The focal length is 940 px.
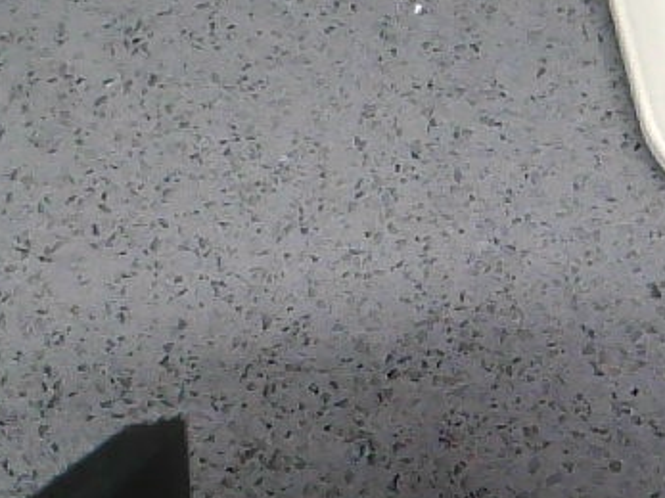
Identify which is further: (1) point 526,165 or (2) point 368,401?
(1) point 526,165

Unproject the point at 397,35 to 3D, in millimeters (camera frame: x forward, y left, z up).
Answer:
(274, -19, 62)

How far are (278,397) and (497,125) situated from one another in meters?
0.10

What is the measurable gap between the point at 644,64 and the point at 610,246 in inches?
2.08

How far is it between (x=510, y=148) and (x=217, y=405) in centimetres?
10.5

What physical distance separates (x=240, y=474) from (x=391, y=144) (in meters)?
0.10

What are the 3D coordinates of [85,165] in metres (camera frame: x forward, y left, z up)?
(0.263, 0.066, 0.022)

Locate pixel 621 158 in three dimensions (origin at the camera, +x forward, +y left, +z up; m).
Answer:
(0.256, -0.081, 0.026)

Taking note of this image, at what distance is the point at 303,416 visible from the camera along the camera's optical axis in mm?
235

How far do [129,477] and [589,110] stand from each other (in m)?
0.20

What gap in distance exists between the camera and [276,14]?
27.9 centimetres

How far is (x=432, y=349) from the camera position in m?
0.24

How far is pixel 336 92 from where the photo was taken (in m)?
0.27

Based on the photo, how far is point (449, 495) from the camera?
226 millimetres

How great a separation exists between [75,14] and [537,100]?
0.13 m

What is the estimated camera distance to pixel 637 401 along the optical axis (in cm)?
23.1

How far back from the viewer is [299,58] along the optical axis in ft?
0.90

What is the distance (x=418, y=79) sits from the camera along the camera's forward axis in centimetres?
26.9

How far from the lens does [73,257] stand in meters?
0.25

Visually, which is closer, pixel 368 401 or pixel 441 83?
pixel 368 401

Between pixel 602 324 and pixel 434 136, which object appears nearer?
pixel 602 324
